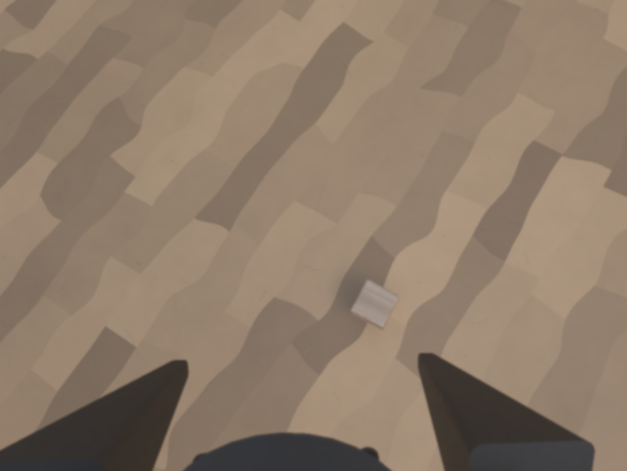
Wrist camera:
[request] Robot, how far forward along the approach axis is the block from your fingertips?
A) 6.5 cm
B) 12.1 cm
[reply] A)
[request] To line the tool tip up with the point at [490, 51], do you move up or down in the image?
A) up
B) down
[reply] A)
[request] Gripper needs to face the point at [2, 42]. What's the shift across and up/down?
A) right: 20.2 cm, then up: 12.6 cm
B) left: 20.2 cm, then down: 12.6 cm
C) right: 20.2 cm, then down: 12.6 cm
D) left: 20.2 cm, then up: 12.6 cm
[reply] D)
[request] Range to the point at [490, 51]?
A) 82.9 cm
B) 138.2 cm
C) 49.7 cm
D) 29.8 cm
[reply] D)
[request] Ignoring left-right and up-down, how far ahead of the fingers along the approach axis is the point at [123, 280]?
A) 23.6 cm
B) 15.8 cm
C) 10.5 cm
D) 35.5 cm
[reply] C)
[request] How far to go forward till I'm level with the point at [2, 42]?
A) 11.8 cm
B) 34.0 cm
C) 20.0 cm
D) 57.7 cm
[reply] C)
